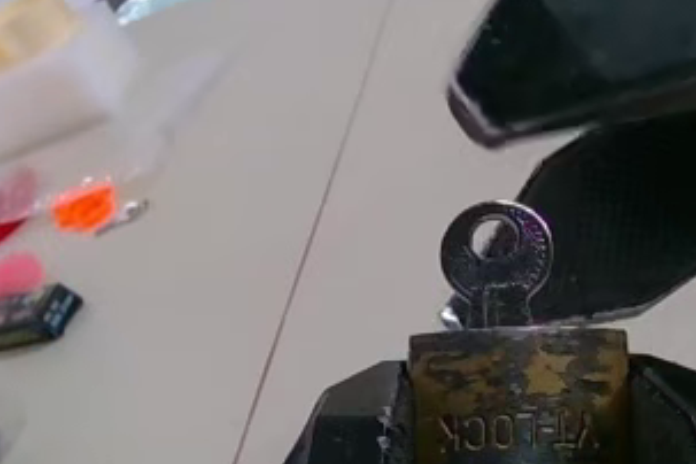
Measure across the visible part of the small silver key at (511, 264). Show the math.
Actual size ≈ 1.2 cm
Endpoints: (442, 264), (550, 264)
Apparent size = 550 − 442 = 108 px
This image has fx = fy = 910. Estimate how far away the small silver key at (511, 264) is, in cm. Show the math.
Depth = focal length × actual size / apparent size = 910 × 1.2 / 108 = 10.1 cm
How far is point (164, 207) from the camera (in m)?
0.461
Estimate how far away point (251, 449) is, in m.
0.304
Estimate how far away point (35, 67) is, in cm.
57.3
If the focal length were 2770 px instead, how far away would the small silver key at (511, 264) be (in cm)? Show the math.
Depth = focal length × actual size / apparent size = 2770 × 1.2 / 108 = 30.8 cm
